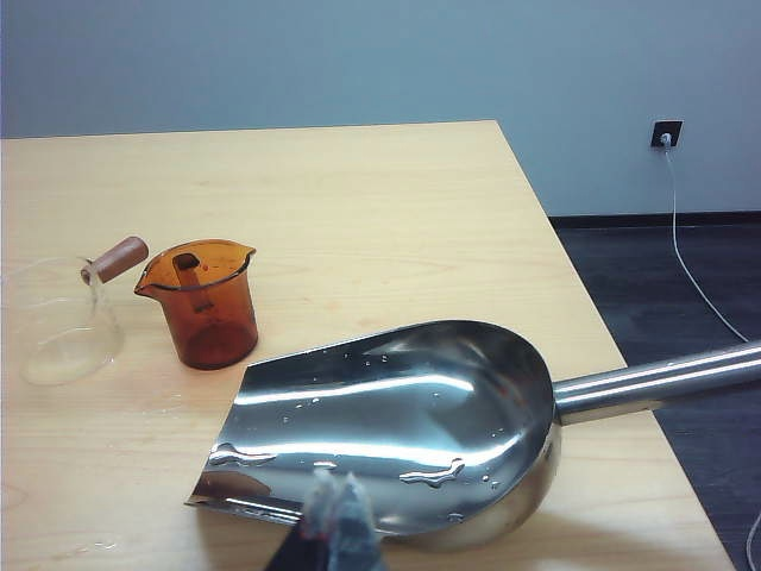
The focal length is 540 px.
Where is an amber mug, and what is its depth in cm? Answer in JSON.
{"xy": [192, 292], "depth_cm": 29.5}
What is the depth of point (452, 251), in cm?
44.0
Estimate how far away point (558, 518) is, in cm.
24.0
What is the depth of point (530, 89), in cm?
169.1
